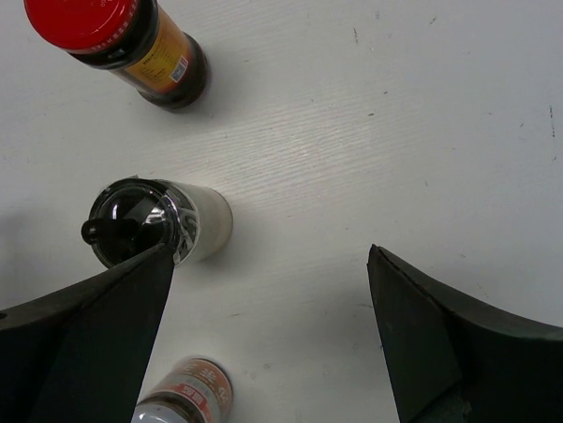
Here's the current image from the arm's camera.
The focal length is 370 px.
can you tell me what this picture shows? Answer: it's a view past two dark gripper jaws of a pale, scuffed surface with a red-lidded jar, a pale container with a dark shiny top and a partly visible labelled container along the left side.
If I'm looking through this camera, how far away is the pale shaker @ (163, 222)? Answer: 22.0 cm
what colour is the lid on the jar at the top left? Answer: the lid is red.
how about the point at (50, 53), is it farther than 20 cm from the camera Answer: Yes
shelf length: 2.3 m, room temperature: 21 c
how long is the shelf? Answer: 2.3 m
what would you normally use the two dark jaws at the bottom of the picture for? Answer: gripping and picking things up
